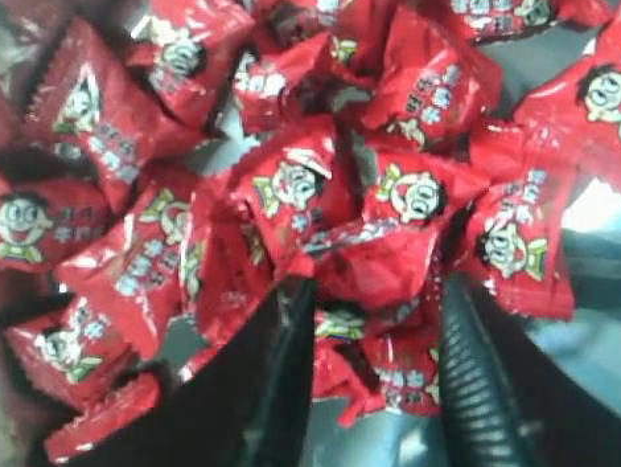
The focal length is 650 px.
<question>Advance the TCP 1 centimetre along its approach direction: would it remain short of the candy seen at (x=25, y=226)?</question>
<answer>yep</answer>
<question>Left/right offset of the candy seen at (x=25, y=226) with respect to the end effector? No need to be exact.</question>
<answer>8 centimetres left</answer>
